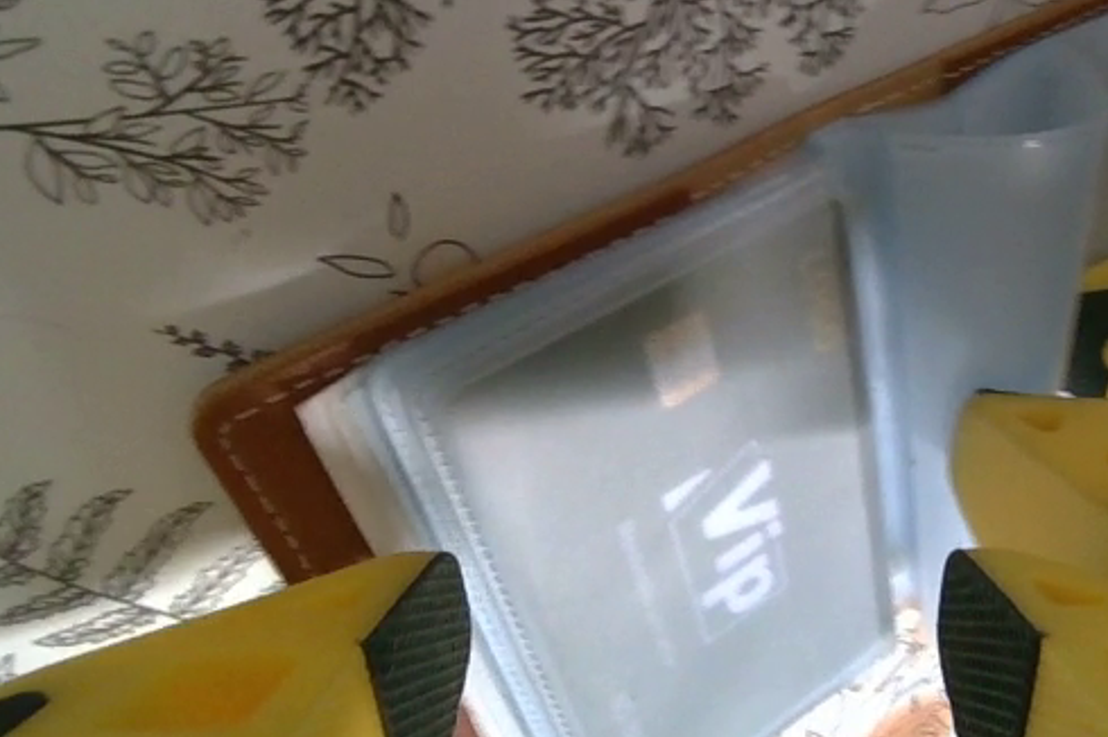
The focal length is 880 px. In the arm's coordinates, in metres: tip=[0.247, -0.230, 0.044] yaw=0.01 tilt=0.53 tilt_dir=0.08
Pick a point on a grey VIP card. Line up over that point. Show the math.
Grey VIP card: pixel (679, 539)
Going straight down, the gripper lands at: (617, 486)
Gap right in the image: about 0.009 m
Gap up in the image: about -0.012 m
Image right, in the arm's axes = (cos(yaw), sin(yaw)) = (cos(0.01), sin(0.01)) = (1.000, 0.010)
Image up, in the arm's axes = (-sin(yaw), cos(yaw)) = (-0.010, 1.000)
Move = gap right * image right + gap up * image up = 0.009 * (1.000, 0.010) + (-0.012) * (-0.010, 1.000) = (0.009, -0.012) m
New position = tip + move = (0.247, -0.230) + (0.009, -0.012) = (0.256, -0.242) m
Length of the move = sqrt(0.009^2 + (-0.012)^2) = 0.015 m
Lined up already (within 0.02 m)? 0.015 < 0.02, so yes
